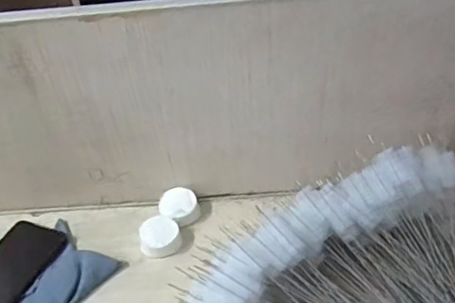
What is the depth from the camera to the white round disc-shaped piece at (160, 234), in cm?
60.5
